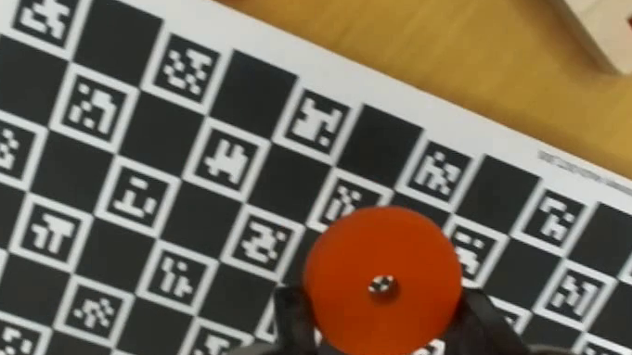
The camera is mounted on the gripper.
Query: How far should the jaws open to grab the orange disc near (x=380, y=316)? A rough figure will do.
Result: Roughly 3 centimeters.
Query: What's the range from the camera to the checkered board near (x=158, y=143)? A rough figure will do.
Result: 19 centimeters from the camera.
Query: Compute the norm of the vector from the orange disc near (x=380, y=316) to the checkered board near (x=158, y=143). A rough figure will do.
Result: Just about 8 centimeters.
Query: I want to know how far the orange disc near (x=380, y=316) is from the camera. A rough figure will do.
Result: I'd say 16 centimeters.
